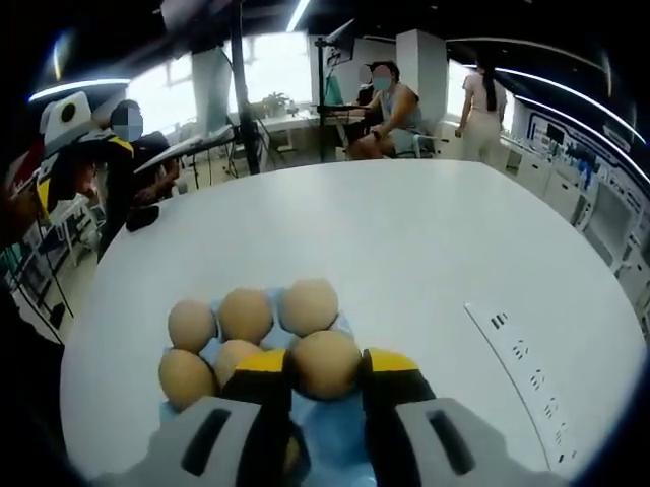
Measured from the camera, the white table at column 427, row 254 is 9.6in away.
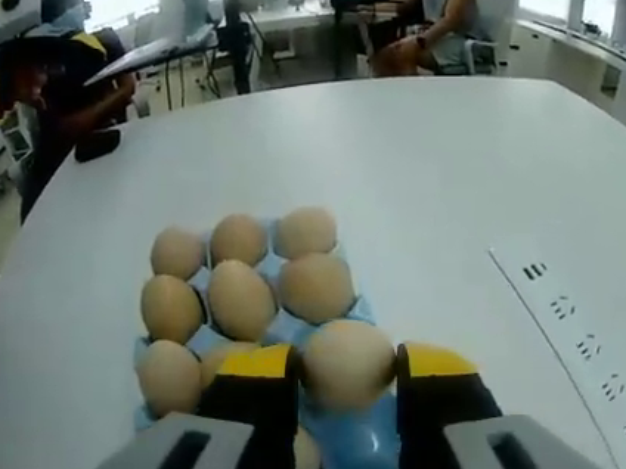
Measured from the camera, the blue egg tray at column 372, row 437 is 5.1in away.
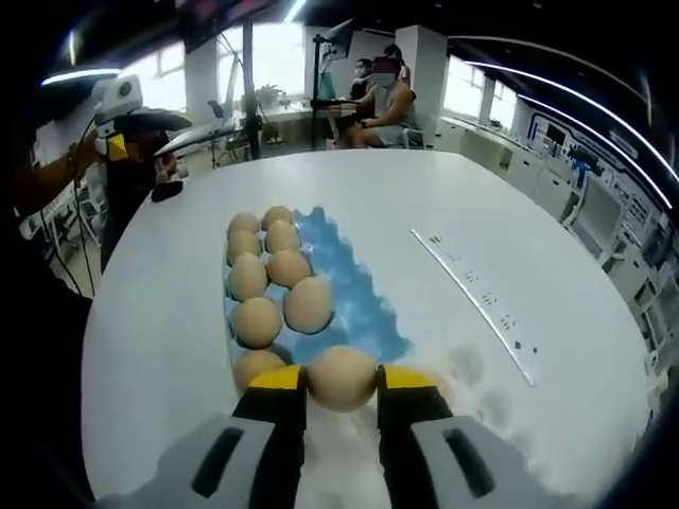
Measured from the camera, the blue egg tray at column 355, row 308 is 8.2in away.
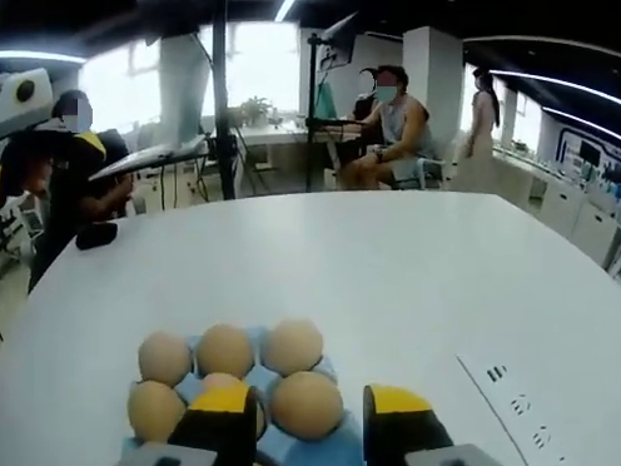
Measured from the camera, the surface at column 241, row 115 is 103.9in away.
